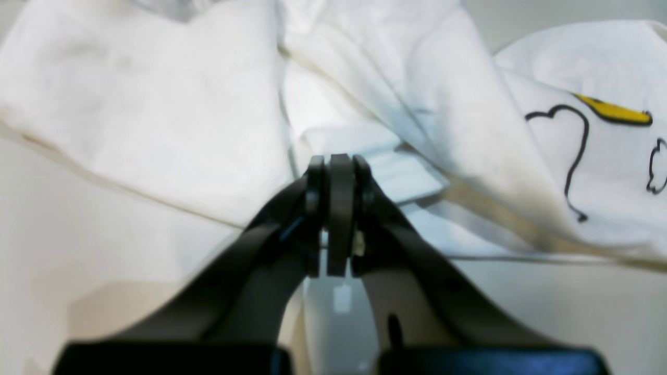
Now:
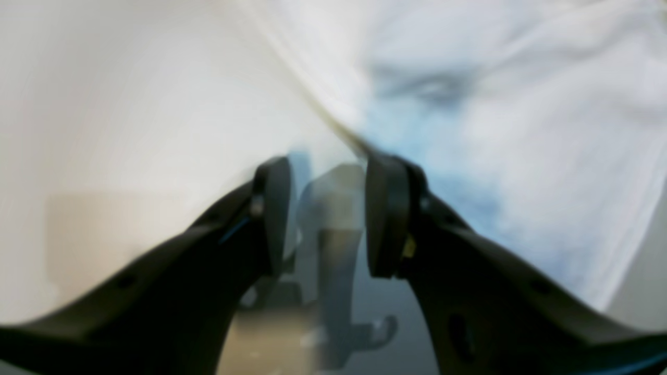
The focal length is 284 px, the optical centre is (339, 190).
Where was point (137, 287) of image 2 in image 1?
on the gripper
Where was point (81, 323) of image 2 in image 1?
on the gripper
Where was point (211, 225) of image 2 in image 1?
on the gripper
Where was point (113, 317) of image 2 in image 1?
on the gripper
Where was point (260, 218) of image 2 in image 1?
on the gripper
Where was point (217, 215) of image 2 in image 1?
on the gripper
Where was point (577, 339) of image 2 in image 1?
on the gripper
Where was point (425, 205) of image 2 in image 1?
on the gripper
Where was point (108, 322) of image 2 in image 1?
on the gripper
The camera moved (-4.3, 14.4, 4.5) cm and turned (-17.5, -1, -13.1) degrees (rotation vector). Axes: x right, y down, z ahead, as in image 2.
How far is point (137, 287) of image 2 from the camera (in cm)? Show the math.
Same point in image 1: it moves with the camera, so can't triangulate
Depth by eye ≈ 5.6 cm
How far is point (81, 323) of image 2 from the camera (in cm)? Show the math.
Same point in image 1: it moves with the camera, so can't triangulate
Depth by eye ≈ 4.7 cm
